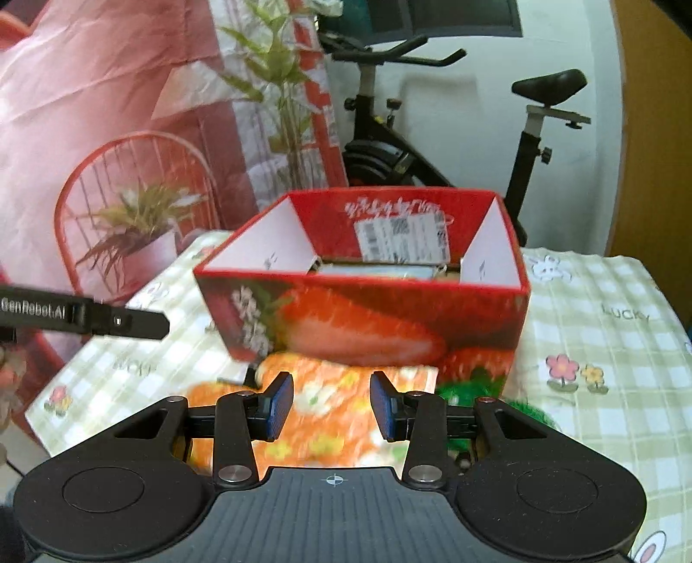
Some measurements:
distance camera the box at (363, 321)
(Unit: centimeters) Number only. 26.5
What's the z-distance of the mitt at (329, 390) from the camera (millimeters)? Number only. 251
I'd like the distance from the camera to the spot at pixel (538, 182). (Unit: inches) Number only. 39.8
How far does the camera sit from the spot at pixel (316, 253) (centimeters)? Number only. 51.6
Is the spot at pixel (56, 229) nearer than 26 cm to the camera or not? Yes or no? no
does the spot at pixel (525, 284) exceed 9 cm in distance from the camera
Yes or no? yes
